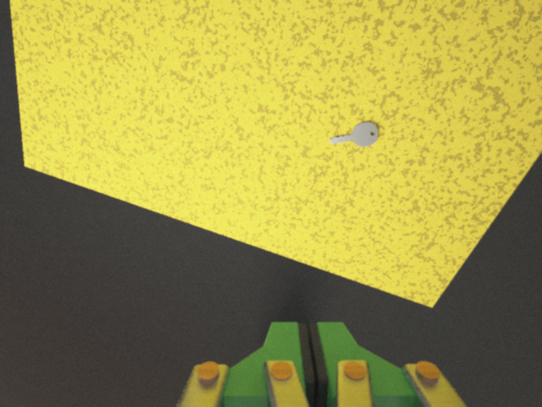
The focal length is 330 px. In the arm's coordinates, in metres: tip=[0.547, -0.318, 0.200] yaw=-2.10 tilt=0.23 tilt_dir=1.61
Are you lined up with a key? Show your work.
Key: at (359, 135)
Where the gripper would land: (330, 129)
Offset right in the image ≈ 0.027 m
Offset up in the image ≈ -0.003 m
Image right, in the arm's axes = (cos(yaw), sin(yaw)) = (cos(-2.10), sin(-2.10)) = (-0.505, -0.863)
Image up, in the arm's axes = (-sin(yaw), cos(yaw)) = (0.863, -0.505)
Move = offset right · image right + offset up · image up = 0.027 · (-0.505, -0.863) + (-0.003) · (0.863, -0.505) = (-0.016, -0.022) m
Target = tip + move = (0.547, -0.318) + (-0.016, -0.022) = (0.531, -0.340) m
Length of the move = √((-0.016)² + (-0.022)²) = 0.027 m
Lined up (within 0.02 m)? 0.027 ≥ 0.02, so no
